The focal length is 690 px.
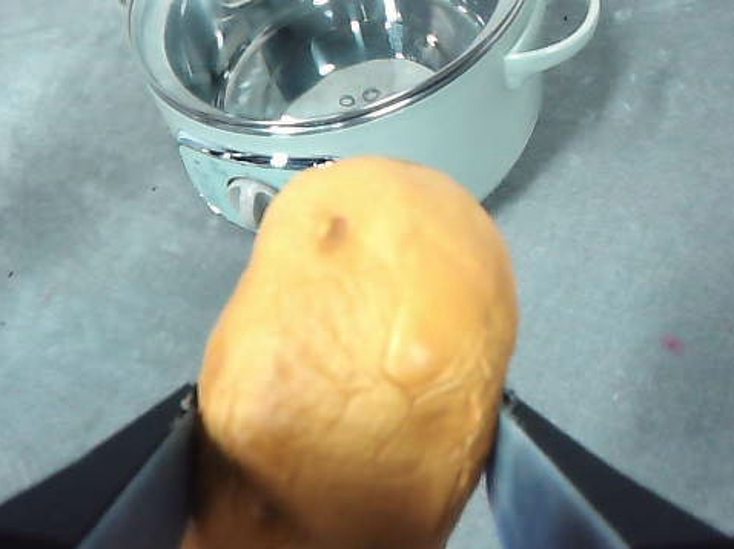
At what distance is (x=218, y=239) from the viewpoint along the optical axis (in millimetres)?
490

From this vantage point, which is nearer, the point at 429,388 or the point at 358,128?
the point at 429,388

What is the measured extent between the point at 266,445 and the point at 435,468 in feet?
0.084

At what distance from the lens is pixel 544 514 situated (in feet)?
0.335

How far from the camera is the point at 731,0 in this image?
50.9 cm

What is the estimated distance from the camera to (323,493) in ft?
0.336

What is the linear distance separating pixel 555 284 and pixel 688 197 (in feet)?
0.335

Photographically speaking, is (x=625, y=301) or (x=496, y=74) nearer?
(x=496, y=74)

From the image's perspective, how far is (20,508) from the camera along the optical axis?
8.3cm

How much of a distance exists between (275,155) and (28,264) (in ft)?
0.849

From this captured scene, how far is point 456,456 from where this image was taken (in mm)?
106

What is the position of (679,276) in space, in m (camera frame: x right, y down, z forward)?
(0.183, 0.001, 0.411)

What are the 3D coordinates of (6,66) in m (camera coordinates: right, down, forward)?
(-0.333, -0.193, 0.635)

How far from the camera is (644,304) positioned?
40.7 cm

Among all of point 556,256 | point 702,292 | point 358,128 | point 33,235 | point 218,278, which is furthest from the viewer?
point 33,235

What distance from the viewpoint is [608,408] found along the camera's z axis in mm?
381

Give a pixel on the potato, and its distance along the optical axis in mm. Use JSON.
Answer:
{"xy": [357, 391], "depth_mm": 101}

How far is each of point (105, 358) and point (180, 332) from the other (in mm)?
53
